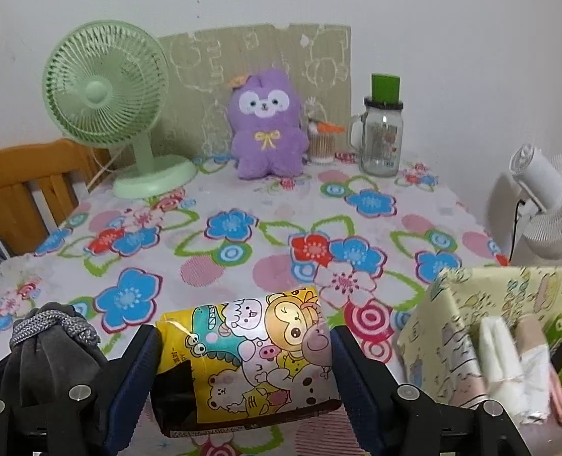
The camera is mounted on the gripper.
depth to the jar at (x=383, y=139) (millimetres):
520
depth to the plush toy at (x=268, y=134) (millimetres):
530
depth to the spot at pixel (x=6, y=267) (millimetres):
510
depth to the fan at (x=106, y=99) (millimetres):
378
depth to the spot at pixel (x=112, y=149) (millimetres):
655
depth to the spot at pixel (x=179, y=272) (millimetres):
349
